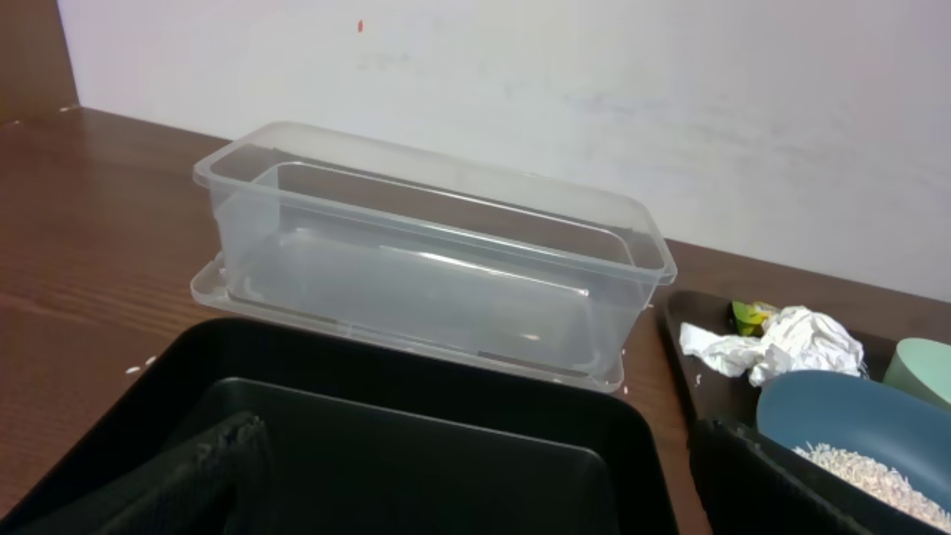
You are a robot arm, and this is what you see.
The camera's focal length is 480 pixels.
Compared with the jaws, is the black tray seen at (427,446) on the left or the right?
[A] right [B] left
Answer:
[B] left
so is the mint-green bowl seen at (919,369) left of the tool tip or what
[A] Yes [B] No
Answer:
[B] No
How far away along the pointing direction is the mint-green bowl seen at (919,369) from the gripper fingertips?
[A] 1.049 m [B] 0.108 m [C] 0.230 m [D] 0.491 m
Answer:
[C] 0.230 m
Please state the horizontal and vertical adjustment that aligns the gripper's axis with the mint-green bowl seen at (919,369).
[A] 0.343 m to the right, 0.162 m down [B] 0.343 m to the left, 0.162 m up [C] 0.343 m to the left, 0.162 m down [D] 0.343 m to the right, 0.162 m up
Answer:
[A] 0.343 m to the right, 0.162 m down
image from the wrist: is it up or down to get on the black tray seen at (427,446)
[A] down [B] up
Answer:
[A] down
